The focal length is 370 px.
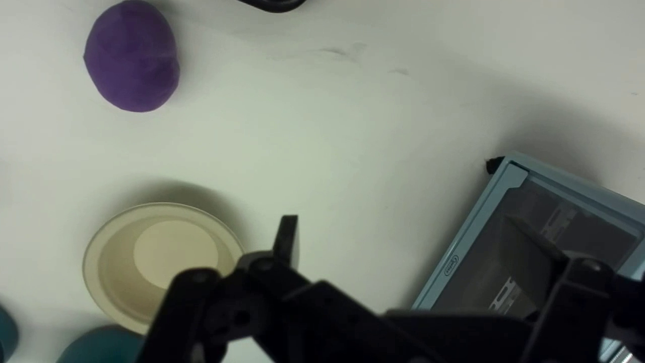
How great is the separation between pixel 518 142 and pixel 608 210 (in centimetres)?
16.2

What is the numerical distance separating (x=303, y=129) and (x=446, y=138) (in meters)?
0.157

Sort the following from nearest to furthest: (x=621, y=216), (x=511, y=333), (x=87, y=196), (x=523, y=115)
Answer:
(x=511, y=333)
(x=621, y=216)
(x=87, y=196)
(x=523, y=115)

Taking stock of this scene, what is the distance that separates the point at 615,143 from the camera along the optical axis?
17.09 inches

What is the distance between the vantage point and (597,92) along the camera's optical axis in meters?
0.409

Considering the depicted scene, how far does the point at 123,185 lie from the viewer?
1.234 ft

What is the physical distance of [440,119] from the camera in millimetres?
395

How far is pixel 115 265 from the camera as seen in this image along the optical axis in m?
0.383

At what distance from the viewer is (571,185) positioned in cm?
30.4

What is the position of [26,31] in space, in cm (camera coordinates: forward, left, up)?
(31.8, 25.5, 13.0)

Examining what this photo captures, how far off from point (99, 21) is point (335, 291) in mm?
300

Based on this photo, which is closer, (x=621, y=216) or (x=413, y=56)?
(x=621, y=216)

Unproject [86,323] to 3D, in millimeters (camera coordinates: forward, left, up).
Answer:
(427, 274, -163)

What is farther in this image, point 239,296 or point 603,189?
point 603,189

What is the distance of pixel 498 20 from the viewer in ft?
1.206

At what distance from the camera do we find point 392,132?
39.4cm

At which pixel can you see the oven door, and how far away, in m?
(483, 267), 0.461 m

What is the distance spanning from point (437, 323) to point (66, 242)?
0.423 metres
